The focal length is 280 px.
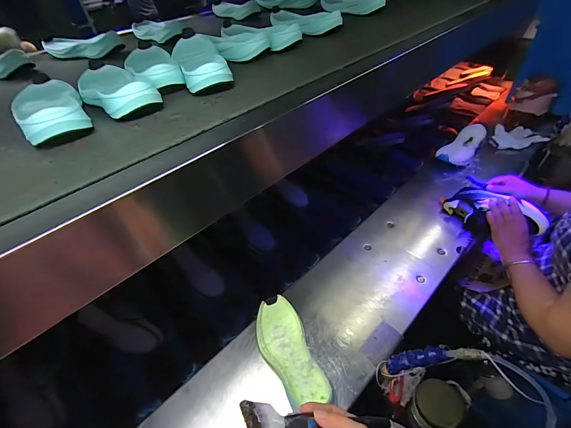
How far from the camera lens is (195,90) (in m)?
0.44

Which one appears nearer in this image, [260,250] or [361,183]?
[260,250]

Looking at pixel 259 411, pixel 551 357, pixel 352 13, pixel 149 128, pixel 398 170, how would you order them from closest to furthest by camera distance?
pixel 259 411 < pixel 149 128 < pixel 551 357 < pixel 352 13 < pixel 398 170

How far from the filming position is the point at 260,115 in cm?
37.7

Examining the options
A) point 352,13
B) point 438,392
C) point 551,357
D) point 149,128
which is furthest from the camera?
point 352,13

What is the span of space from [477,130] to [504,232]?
50.6 centimetres

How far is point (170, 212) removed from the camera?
0.65 m

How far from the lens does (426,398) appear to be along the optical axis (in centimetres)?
51.1

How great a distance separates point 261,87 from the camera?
0.45 m

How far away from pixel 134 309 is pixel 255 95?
52.5cm

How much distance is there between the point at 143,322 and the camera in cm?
62.6

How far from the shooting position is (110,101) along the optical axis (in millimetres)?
383

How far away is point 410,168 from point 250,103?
0.81 m

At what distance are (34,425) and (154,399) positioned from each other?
0.21 m

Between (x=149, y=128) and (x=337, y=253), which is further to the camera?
(x=337, y=253)

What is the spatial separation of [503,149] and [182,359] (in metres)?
1.21

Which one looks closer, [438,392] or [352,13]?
[438,392]

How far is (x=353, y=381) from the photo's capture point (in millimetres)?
516

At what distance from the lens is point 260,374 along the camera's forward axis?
53.3cm

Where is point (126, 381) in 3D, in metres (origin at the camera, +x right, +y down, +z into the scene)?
(-0.327, 0.344, 0.582)

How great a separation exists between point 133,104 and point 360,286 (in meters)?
0.56

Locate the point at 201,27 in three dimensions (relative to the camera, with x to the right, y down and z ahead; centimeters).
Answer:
(-27.3, -60.5, 91.8)

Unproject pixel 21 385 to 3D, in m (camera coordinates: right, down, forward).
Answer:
(-0.505, 0.329, 0.543)
